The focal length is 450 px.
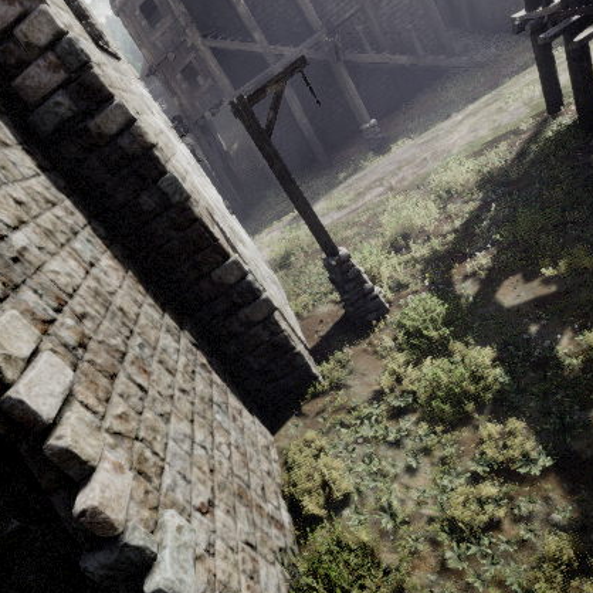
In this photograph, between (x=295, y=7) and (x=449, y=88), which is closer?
(x=449, y=88)

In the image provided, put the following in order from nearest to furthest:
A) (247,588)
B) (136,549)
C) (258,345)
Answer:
(136,549), (247,588), (258,345)

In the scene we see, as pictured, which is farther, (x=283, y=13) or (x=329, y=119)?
(x=329, y=119)

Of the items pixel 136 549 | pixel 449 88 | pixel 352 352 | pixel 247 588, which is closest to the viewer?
pixel 136 549

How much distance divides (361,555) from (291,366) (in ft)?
12.5

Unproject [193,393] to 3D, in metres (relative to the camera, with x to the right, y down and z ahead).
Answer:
(-1.42, 1.35, 6.05)

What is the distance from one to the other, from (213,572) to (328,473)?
10.7ft

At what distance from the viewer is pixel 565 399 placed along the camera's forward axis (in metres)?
6.36

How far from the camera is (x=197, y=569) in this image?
3.73 m

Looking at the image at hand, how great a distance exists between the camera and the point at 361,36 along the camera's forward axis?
21.2 metres

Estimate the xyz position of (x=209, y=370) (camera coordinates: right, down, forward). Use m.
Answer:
(-1.44, 1.23, 7.22)

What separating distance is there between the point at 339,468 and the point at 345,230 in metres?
9.40

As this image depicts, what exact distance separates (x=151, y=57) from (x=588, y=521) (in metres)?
22.6

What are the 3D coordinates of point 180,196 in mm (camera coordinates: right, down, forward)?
(-1825, -1527, 7131)

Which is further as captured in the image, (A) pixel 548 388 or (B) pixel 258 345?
(B) pixel 258 345

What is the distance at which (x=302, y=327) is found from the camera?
11.1 metres

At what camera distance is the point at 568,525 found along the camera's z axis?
511cm

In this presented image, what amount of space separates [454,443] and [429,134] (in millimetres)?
14358

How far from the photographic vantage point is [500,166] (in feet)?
42.8

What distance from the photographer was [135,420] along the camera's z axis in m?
4.29

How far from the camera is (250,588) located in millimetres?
4317

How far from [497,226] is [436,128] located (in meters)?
8.80

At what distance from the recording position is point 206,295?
7808mm
